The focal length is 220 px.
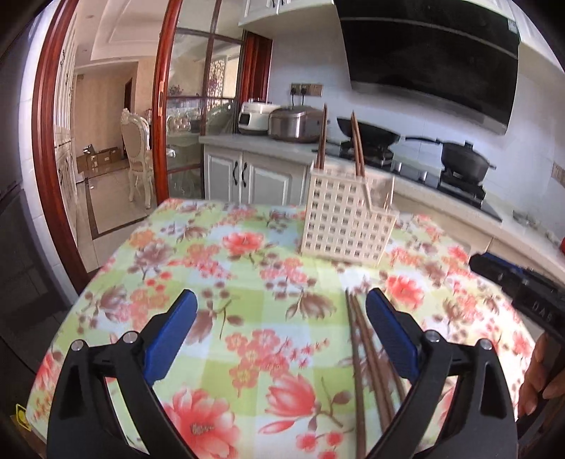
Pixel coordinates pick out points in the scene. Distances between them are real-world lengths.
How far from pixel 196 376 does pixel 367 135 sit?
3.114 ft

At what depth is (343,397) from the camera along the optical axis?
165 millimetres

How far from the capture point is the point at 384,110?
1009 millimetres

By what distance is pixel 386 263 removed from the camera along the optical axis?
37.4cm

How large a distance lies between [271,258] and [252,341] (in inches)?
6.29

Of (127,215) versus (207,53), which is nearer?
(207,53)

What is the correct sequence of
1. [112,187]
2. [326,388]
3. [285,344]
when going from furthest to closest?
[112,187], [285,344], [326,388]

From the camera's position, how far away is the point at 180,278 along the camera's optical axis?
29.3 centimetres

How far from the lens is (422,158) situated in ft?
3.20

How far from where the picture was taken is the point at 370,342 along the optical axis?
0.22 metres

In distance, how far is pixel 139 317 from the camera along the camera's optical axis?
21.7 cm

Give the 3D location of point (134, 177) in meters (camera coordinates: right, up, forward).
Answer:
(-1.759, 0.659, 2.115)

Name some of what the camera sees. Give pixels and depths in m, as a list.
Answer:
- cream lattice utensil basket (348, 219): 0.322 m

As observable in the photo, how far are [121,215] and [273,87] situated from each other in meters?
1.96

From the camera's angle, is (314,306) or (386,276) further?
(386,276)

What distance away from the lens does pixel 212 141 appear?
113.5 cm

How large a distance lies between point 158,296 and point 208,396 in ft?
0.51

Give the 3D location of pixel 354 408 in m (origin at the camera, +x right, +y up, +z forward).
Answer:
(0.071, -0.173, 0.153)
